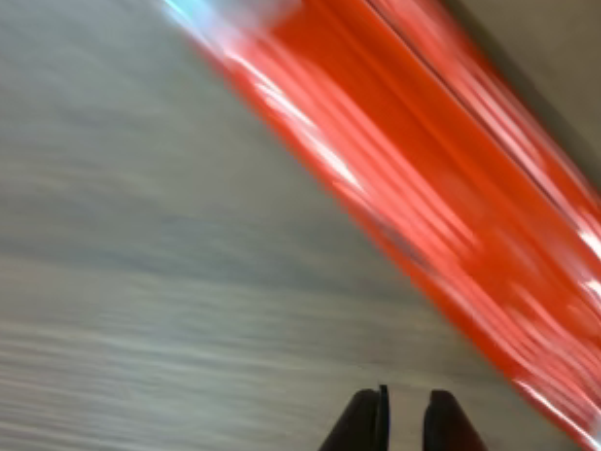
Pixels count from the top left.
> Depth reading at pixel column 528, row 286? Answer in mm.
93 mm
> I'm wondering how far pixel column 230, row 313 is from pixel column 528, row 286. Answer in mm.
50 mm
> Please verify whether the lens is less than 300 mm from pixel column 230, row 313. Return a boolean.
true
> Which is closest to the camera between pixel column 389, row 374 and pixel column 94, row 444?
pixel column 389, row 374
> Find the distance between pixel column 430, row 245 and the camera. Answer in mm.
96 mm
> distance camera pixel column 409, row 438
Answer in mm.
108 mm
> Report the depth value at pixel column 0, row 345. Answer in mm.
127 mm
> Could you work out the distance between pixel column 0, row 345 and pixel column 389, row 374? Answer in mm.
72 mm
